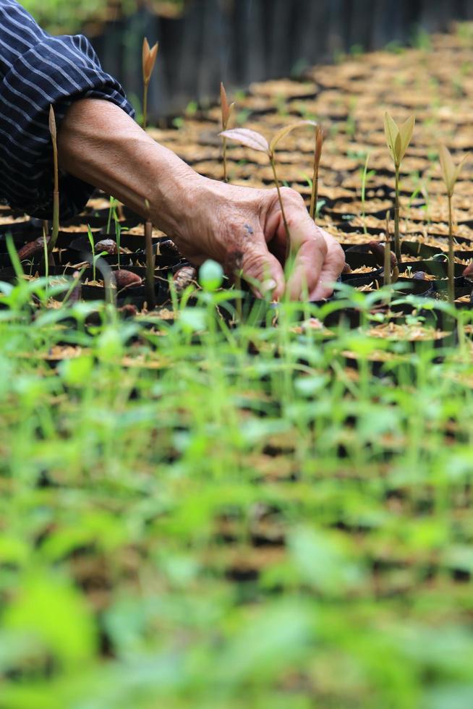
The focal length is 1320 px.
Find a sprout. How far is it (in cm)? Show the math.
Pixel: (56, 184)
Endpoints: (50, 105), (52, 260)
Size in pixels = sqrt((52 - 50)^2 + (260 - 105)^2) = 155 px
Real size ≈ 11.0 cm
Distance = focal length * real size / size in pixels = 1320 * 11.0 / 155 = 93.7 cm
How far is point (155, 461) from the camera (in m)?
0.745
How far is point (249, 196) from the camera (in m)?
0.948
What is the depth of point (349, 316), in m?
0.895
